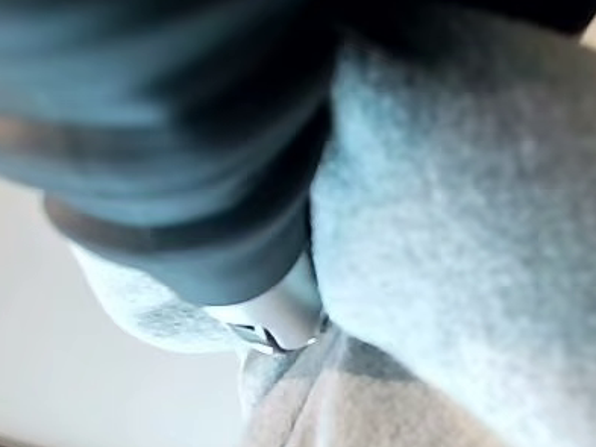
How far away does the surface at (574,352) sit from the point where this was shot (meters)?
0.066 m.
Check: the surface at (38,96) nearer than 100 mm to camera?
Yep.
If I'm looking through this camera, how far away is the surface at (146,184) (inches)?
2.8 in.
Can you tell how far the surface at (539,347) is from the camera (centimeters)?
6.9 cm.
